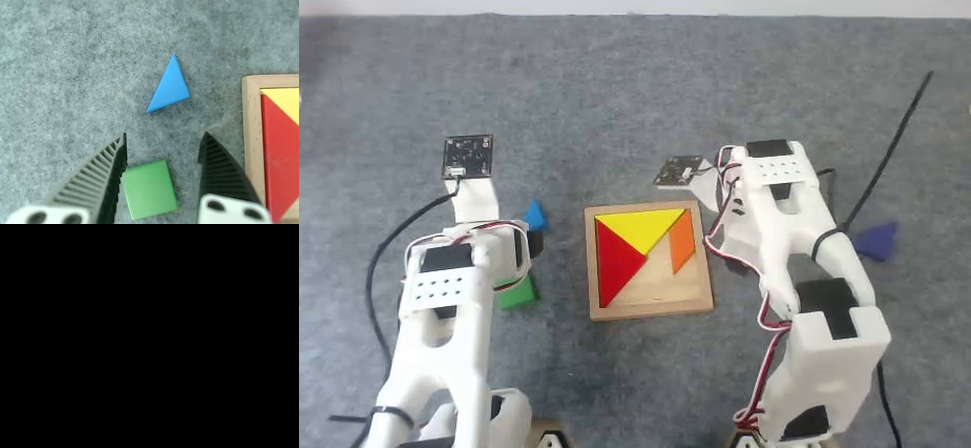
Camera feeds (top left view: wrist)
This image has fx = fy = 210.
Along the camera's viewing axis, pixel [139, 154] is 16 cm out.
The distance between the lens and the green square at [148, 188] is 15 cm.
The straight-line distance between the light blue triangle at [169, 88] and the green square at [148, 188] is 7 cm.
